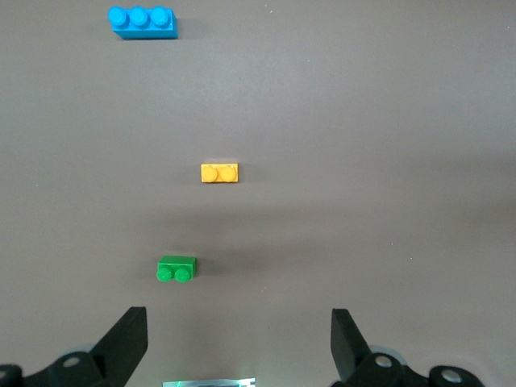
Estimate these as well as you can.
Question: If the gripper ignored the item closer to the image's top edge, which of the blue three-stud brick seen at <139, 22> or the green brick seen at <178, 268> would it pick?
Answer: the green brick

Question: Pushing the green brick seen at <178, 268> rightward: does that bring it nearer the image centre?
Answer: yes

Question: If this image were displayed normally, would the blue three-stud brick seen at <139, 22> show up on the right or left half?
Answer: left

Question: In standard image coordinates, is the x value of the blue three-stud brick seen at <139, 22> greater than half the image width?
Answer: no

